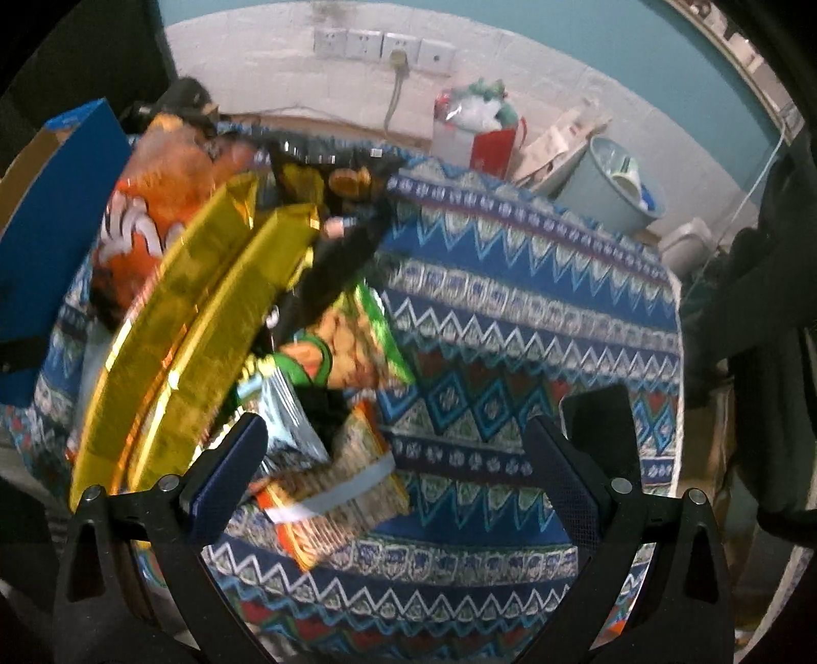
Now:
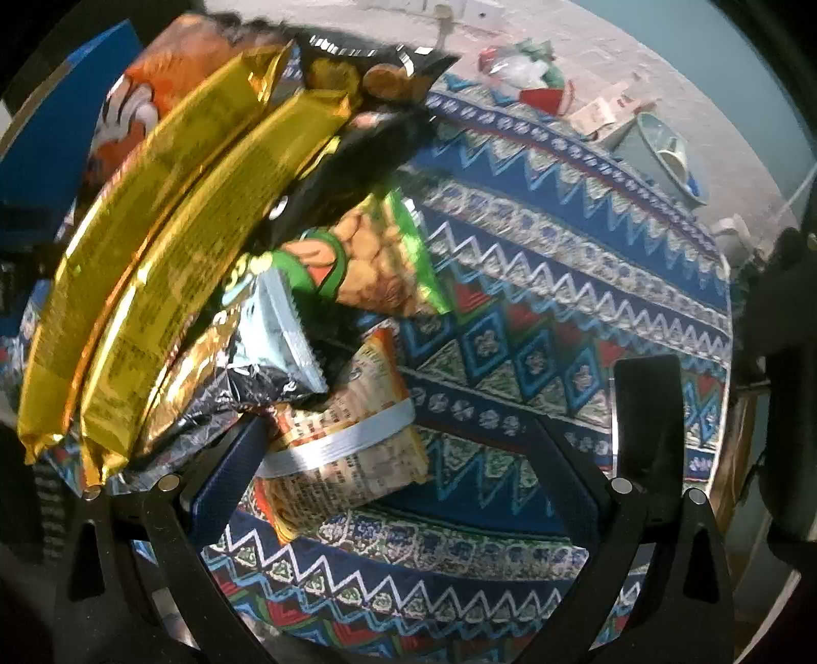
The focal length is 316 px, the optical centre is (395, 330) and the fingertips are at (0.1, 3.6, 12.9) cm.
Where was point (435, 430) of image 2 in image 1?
[413, 472]
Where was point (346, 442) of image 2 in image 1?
[345, 491]
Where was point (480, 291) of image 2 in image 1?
[440, 357]
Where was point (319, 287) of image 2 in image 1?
[313, 381]
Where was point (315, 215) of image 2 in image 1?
[302, 319]
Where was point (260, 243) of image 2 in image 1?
[263, 348]
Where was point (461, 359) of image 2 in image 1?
[429, 414]
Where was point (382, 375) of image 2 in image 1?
[366, 438]
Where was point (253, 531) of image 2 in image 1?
[278, 565]
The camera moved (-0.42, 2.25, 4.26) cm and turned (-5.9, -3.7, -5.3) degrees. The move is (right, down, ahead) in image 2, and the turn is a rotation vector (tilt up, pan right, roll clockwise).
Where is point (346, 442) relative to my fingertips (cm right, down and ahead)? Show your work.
Match in image 1: (345, 491)
Lens distortion: too large to triangulate
Depth ≈ 11.0 cm
Right of the camera ≈ -1.8 cm
Down from the camera ≈ 4.1 cm
Offset = (right, down, depth) − fingertips = (-1.8, 4.1, 11.0) − (0.1, 3.6, 12.9) = (-1.9, 0.5, -1.9) cm
Would the fingertips close on that exact spot? yes
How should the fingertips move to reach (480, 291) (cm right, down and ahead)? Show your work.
Match in image 1: (440, 357)
Lens distortion: small
Corrected for the turn = (440, 357) rotated by (5.9, 3.7, 5.3) degrees = (460, 330)
Parallax in y = 330 − 291 = 39 px
Pixels from centre = 330 − 330 = 0 px
Depth = (focal length × move down − pixels from centre × move ahead) ÷ parallax = (316 × 2.25 − 0 × 4.26) ÷ 39 = (711 − 0) ÷ 39 = 711 ÷ 39 = 18.2 cm
Right of the camera = (x − centre x) × depth ÷ focal length = (480 − 395) × 18.2 ÷ 316 = 4.9 cm
Down from the camera = (y − centre y) × depth ÷ focal length = (291 − 330) × 18.2 ÷ 316 = -2.2 cm
Offset = (right, down, depth) − fingertips = (4.9, -2.2, 18.2) − (0.1, 3.6, 12.9) = (4.8, -5.8, 5.3) cm
Would the fingertips close on that exact spot? no
